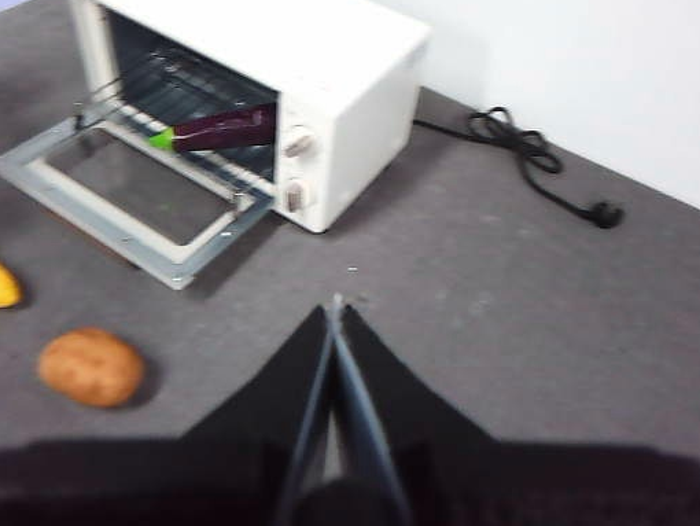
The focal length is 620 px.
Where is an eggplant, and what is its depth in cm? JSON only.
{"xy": [223, 125], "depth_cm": 68.3}
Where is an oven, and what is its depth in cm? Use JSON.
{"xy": [299, 25], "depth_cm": 68.0}
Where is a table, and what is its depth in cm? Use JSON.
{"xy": [573, 312], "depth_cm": 70.6}
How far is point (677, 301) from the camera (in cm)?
73.3
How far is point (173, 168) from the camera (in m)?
0.765
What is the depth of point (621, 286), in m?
0.741
